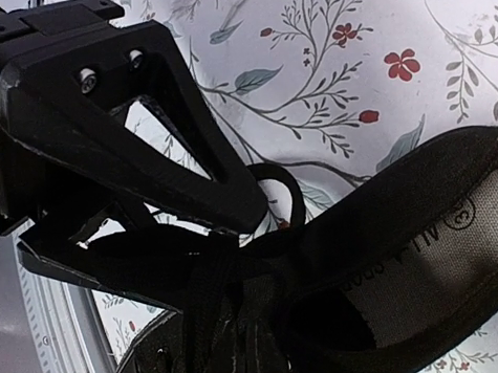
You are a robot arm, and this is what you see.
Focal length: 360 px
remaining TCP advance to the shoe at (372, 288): 2.6 cm
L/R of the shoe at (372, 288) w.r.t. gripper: Right
